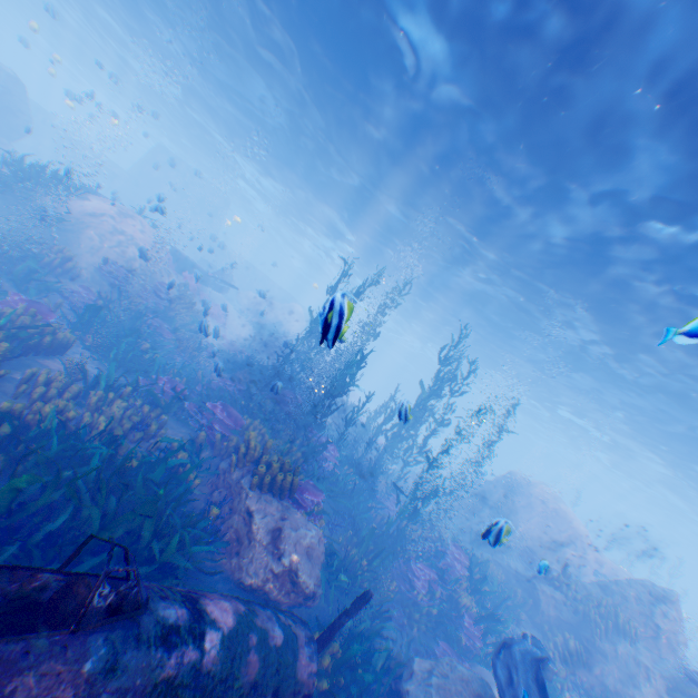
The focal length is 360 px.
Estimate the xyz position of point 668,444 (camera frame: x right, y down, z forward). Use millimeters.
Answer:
(21204, 6356, 23585)

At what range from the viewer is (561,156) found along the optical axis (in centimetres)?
1035

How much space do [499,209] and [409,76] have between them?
19.2 feet

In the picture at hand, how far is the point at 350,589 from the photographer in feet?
28.8

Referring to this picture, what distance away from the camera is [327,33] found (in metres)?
12.2

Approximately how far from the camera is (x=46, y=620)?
2.82m

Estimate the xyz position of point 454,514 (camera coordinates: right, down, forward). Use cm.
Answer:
(715, 1124, 2405)

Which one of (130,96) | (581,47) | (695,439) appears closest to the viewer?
(581,47)

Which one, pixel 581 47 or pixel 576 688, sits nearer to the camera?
pixel 581 47

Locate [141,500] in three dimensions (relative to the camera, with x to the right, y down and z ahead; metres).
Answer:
(-3.19, 2.33, 5.47)

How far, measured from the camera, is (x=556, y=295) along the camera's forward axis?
1693 centimetres

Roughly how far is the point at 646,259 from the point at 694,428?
13865mm

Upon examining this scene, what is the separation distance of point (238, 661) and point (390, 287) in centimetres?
3391

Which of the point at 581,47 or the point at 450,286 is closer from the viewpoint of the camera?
the point at 581,47

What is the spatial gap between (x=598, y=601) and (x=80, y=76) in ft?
231

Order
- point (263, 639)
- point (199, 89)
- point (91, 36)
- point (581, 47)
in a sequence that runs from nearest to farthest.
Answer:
point (263, 639) < point (581, 47) < point (199, 89) < point (91, 36)

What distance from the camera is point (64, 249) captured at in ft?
40.7

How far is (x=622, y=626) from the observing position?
1131cm

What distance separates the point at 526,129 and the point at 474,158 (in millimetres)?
2466

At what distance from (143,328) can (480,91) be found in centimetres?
1355

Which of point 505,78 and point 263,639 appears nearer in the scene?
point 263,639

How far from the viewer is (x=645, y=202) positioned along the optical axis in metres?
9.87

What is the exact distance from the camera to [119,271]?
45.5ft
